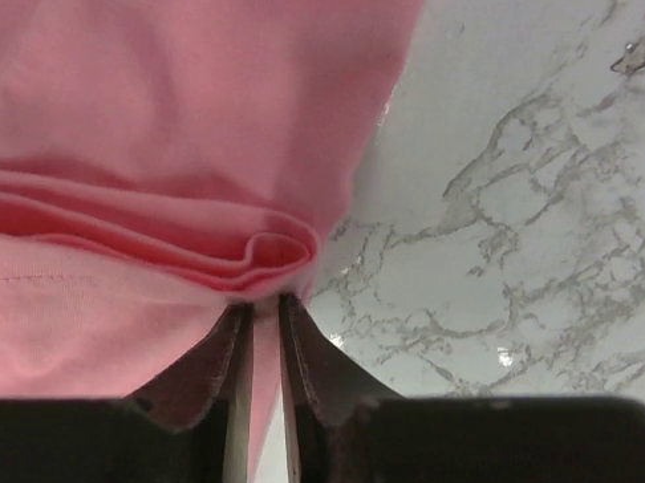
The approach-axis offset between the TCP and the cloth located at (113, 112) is 0.022 m.
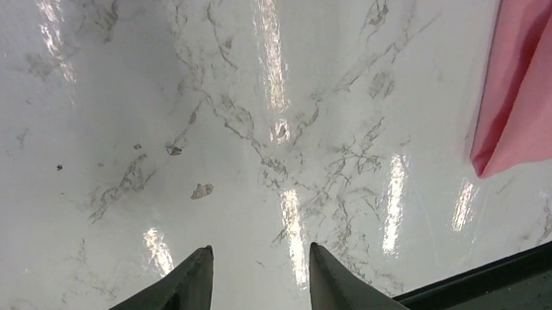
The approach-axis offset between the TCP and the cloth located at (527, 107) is 0.075 m.
